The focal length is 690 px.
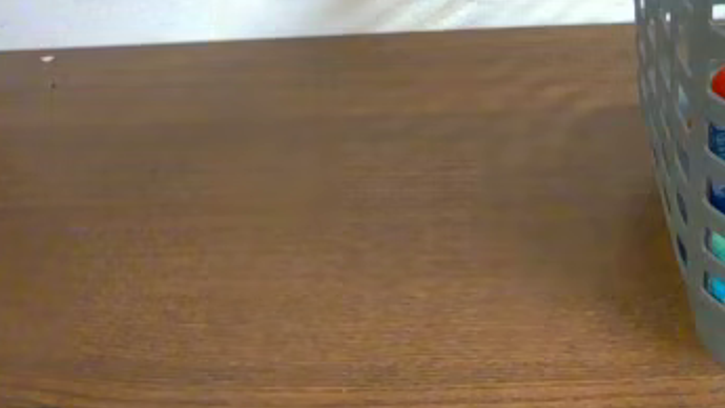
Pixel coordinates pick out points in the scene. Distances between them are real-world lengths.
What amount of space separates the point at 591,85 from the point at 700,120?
293mm

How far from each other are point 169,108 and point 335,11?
17.1 cm

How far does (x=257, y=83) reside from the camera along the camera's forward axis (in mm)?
576

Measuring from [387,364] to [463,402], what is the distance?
41 mm

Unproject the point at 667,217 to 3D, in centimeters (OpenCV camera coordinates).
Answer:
(15.4, 0.7, 32.5)

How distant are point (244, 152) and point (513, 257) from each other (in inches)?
8.53

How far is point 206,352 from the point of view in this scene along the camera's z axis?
0.341m

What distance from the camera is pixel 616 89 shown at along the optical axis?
476mm

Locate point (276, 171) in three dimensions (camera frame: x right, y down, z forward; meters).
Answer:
(-0.054, -0.021, 0.463)

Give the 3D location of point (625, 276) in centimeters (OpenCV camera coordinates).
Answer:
(13.2, 3.7, 32.8)

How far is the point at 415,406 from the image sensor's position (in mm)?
291

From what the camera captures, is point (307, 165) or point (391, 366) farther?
point (307, 165)

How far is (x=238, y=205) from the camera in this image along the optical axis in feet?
1.436

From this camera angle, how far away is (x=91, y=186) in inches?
19.14

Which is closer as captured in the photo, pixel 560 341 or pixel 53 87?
pixel 560 341

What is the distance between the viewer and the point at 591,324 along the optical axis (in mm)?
307

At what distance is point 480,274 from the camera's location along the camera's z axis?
0.347 metres

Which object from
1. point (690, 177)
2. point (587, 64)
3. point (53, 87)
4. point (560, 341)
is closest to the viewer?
point (690, 177)

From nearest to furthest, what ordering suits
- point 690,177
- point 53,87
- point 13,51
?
point 690,177 < point 53,87 < point 13,51

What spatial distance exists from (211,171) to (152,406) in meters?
0.192

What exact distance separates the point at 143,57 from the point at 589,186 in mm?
439

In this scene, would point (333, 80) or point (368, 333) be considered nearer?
point (368, 333)

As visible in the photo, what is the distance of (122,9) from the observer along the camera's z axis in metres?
0.670
